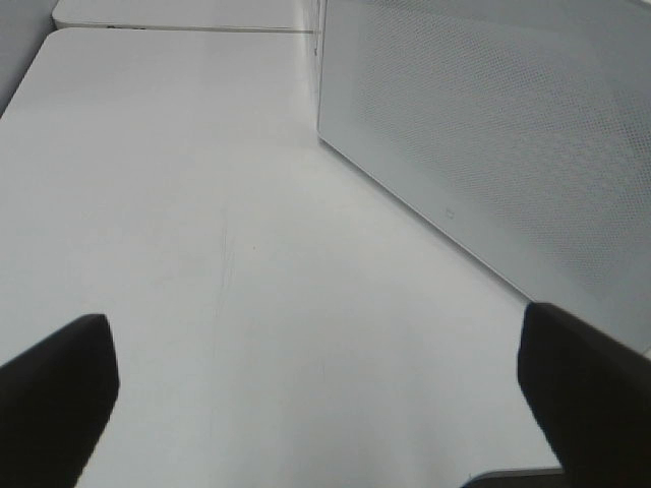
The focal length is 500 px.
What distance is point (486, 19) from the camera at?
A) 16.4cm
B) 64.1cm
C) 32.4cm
C
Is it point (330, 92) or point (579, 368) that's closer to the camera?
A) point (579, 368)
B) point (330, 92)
A
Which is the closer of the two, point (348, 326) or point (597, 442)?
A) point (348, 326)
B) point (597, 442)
B
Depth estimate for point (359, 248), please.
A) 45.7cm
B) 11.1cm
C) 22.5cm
A
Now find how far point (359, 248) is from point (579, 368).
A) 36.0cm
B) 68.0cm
A
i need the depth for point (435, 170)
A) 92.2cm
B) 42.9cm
B
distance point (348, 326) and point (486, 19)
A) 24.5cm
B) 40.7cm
A
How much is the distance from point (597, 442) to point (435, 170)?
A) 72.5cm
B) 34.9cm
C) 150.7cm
B
